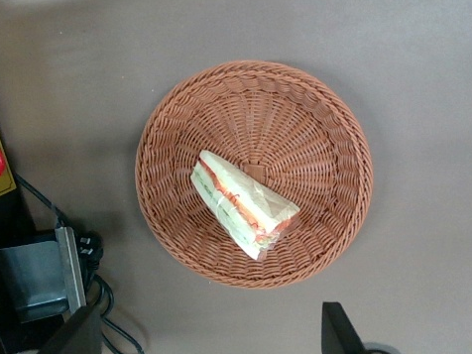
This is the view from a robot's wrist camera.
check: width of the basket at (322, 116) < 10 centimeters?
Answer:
No
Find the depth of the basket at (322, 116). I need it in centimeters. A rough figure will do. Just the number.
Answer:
48
